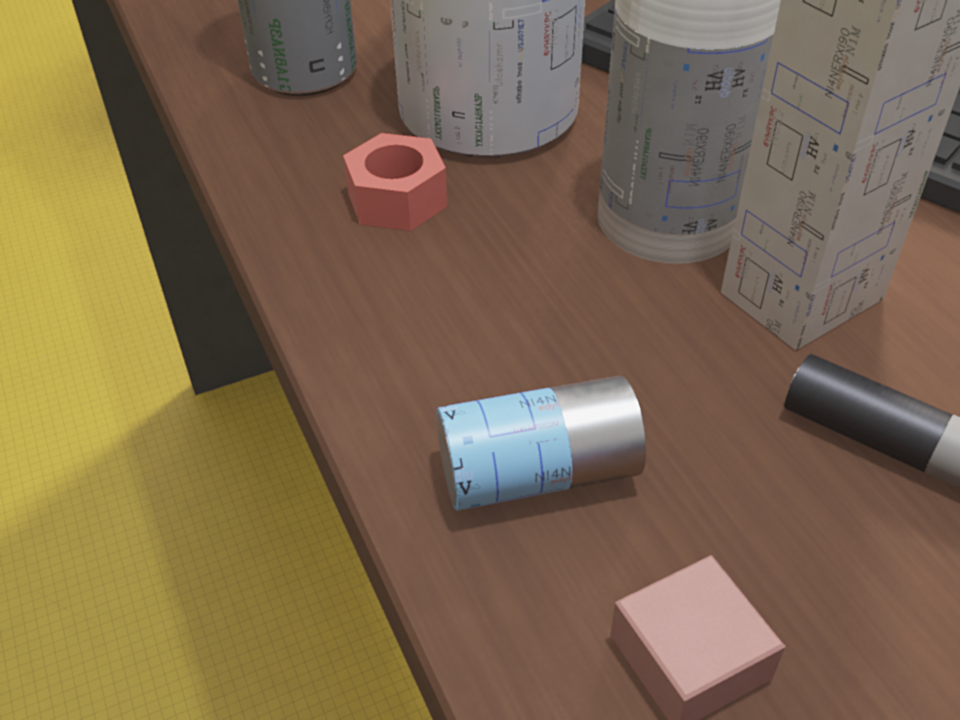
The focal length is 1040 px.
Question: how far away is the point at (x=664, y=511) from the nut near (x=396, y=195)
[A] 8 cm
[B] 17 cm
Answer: B

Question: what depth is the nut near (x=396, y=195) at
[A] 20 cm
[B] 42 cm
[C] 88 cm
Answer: B

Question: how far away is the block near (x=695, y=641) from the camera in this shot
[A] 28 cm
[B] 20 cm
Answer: A

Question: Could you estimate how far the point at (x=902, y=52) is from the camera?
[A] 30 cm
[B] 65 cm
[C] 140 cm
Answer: A

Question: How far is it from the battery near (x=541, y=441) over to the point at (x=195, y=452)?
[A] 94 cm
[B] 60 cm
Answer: A

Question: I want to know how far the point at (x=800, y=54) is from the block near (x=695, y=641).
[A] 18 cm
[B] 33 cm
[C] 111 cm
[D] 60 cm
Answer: A

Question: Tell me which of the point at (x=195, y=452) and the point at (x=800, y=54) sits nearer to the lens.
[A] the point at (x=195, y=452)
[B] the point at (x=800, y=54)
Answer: B

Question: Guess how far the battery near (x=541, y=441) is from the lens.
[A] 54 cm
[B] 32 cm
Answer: B

